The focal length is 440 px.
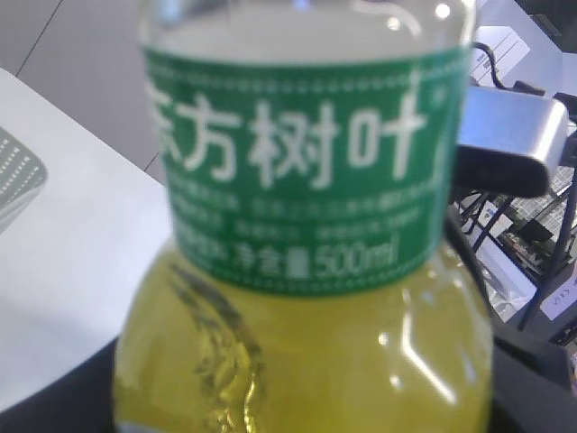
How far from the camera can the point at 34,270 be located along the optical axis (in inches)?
15.83

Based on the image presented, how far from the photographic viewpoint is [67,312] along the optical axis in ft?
1.284

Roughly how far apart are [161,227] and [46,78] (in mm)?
459

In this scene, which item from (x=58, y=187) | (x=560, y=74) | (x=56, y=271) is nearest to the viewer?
(x=56, y=271)

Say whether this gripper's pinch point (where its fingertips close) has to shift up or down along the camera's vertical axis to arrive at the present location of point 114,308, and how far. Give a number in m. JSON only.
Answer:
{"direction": "down", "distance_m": 0.072}

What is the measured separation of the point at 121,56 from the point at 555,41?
2.473 metres

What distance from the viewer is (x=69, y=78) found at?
2.760 feet

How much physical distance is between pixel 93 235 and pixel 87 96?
47.0cm

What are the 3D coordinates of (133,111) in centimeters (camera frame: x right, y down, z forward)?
(-30.3, -17.6, 87.0)

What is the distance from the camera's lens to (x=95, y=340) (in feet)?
1.273

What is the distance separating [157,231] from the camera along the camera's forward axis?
0.577 m

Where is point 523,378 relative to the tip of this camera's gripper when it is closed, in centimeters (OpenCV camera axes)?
(3.8, -0.1, -4.4)

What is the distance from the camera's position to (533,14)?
2.366m

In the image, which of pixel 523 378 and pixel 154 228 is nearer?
pixel 523 378

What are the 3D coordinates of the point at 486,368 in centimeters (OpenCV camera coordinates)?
(3.5, 3.0, 7.9)

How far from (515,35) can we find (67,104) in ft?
7.595

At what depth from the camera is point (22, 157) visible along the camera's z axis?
40.5 cm

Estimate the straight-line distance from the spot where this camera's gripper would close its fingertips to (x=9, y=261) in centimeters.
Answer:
36.7

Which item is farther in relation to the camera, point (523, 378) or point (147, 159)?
point (147, 159)

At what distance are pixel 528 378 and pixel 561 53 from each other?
294.5cm

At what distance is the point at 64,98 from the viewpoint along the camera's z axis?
0.852 meters

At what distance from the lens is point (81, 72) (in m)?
0.839

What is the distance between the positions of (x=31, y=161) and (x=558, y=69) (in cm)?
282.7

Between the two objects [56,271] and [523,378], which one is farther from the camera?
[56,271]

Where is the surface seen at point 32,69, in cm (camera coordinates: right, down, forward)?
(-47.3, -24.5, 82.6)

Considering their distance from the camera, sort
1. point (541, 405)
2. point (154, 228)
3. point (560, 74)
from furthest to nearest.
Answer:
1. point (560, 74)
2. point (154, 228)
3. point (541, 405)

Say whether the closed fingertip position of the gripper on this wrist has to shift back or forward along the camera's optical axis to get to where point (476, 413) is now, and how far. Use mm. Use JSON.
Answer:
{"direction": "back", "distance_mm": 52}
